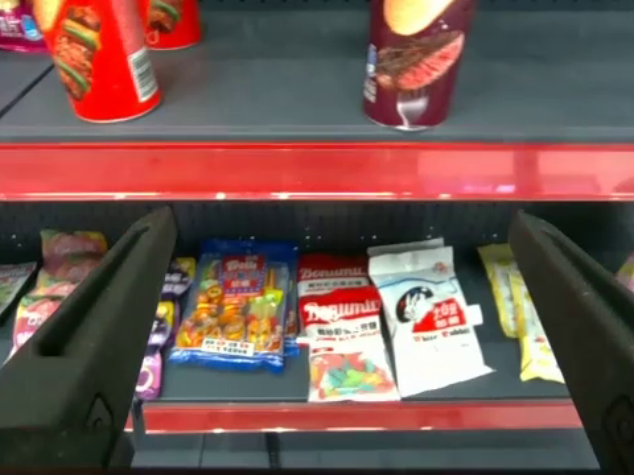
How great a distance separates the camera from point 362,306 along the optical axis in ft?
2.129

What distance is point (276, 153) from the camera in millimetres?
305

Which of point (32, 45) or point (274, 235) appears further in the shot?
point (274, 235)

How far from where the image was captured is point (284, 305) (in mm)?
667

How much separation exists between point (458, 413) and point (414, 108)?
18.50 inches

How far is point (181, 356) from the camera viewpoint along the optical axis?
0.607m

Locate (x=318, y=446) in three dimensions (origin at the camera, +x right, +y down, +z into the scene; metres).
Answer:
(0.005, 0.443, 0.908)

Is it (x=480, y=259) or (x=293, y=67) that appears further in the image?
(x=480, y=259)

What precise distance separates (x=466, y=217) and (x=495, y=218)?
0.052 metres

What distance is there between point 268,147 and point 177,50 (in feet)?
0.665

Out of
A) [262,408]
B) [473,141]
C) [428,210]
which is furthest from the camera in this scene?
[428,210]

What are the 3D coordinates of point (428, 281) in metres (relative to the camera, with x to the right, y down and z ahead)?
(0.175, 0.070, 0.677)

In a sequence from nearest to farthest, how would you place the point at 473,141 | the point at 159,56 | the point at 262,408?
the point at 473,141 → the point at 159,56 → the point at 262,408

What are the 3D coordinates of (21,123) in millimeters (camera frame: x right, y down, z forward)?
(-219, -85, 321)

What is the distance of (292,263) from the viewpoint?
0.733 m

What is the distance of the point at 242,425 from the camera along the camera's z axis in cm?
59.7

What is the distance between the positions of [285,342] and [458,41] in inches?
18.90

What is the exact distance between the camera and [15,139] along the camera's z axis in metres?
0.306

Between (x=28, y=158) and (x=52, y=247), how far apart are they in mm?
526

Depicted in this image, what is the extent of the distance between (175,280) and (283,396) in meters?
0.268

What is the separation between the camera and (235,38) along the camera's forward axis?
45.2cm

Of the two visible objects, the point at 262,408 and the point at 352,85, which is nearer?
the point at 352,85

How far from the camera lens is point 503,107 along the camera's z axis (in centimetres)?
33.8
